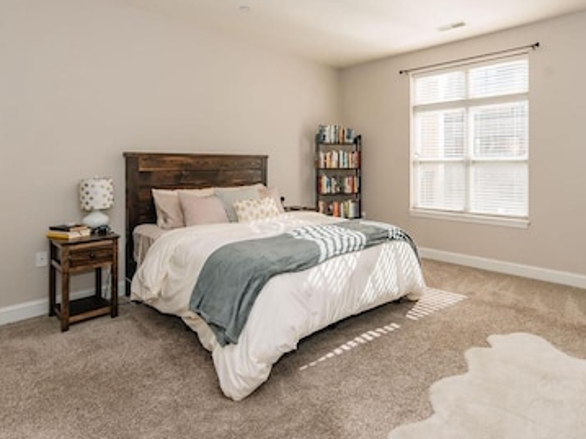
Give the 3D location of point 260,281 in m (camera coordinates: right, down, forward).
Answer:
(-0.15, 0.33, 2.43)

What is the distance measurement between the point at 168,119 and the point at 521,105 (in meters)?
3.52

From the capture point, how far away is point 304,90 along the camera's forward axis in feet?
17.2

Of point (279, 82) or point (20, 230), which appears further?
point (279, 82)

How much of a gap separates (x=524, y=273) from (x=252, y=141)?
3256mm

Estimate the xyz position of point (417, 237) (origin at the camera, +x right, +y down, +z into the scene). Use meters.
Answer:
(1.57, 0.21, 5.06)

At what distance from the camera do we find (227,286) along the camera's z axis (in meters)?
2.56

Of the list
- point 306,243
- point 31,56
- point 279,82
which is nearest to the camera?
point 306,243

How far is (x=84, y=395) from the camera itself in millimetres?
2502

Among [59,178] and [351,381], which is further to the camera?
[59,178]

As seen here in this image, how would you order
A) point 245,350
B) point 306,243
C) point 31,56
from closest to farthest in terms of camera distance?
point 245,350 < point 306,243 < point 31,56

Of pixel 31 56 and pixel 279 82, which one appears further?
pixel 279 82

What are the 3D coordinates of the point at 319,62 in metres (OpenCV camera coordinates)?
(0.37, -2.09, 5.34)

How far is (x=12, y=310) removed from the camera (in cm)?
362

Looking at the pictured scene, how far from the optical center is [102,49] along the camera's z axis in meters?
3.73

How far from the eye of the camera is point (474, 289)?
373 centimetres

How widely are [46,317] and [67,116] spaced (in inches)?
61.5

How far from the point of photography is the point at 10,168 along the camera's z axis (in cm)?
349

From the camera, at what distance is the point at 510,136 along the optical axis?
400cm

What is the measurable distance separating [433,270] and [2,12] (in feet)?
14.2

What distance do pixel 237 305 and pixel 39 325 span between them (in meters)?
1.87

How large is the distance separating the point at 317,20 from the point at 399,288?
2.57 meters

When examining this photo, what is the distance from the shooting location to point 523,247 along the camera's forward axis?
3993 mm
